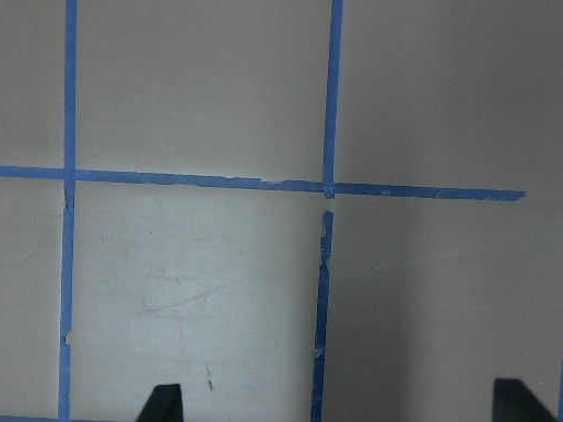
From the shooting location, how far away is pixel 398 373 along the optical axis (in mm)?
485

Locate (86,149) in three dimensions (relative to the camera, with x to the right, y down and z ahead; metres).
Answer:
(-0.179, -0.057, 0.472)

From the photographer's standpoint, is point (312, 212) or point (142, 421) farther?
point (312, 212)

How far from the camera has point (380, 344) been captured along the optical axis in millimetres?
483

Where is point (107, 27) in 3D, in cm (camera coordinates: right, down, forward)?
(-15.8, -16.6, 46.4)

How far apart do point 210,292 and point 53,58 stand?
25.8 cm

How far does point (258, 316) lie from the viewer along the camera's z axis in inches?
18.99

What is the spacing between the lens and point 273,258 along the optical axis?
47.8 cm

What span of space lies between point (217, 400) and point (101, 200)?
0.219m

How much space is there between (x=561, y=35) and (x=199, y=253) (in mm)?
392

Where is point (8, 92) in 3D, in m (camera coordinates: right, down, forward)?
(-0.250, -0.109, 0.469)

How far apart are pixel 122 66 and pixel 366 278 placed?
0.299m

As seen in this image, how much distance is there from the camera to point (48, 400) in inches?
19.27

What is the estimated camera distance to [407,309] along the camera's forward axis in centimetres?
48.1

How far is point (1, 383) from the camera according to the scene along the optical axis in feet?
1.603

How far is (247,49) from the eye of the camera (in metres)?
0.465

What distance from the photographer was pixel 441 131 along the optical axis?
0.468 metres

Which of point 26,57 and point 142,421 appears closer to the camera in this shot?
point 142,421

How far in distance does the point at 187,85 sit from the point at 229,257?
0.163 metres

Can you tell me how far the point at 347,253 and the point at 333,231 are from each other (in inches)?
0.96

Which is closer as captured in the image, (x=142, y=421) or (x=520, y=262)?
(x=142, y=421)
